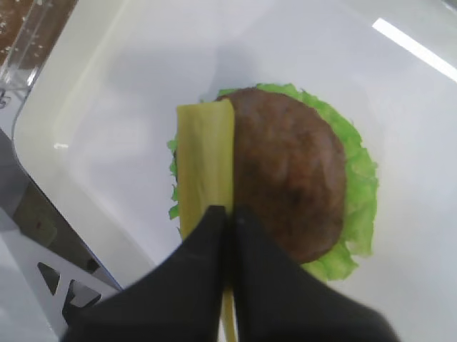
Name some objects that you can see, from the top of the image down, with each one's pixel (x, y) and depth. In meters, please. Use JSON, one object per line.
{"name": "clear plastic container", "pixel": [42, 26], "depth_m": 0.224}
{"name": "white tray", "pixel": [96, 124], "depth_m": 0.259}
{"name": "brown burger patty", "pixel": [289, 163], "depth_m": 0.160}
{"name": "green lettuce leaf", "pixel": [175, 197], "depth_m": 0.234}
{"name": "green lettuce leaf", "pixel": [360, 206], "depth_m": 0.162}

